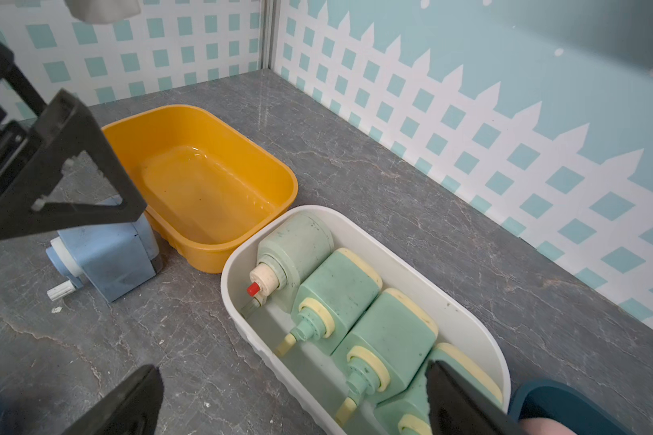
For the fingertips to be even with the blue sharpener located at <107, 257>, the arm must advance 13.5 centimetres.
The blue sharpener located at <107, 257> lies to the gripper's left.
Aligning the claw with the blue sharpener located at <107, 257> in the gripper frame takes 16.0 centimetres to the left and 3.4 centimetres down.
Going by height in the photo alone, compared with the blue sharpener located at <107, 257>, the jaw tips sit lower.
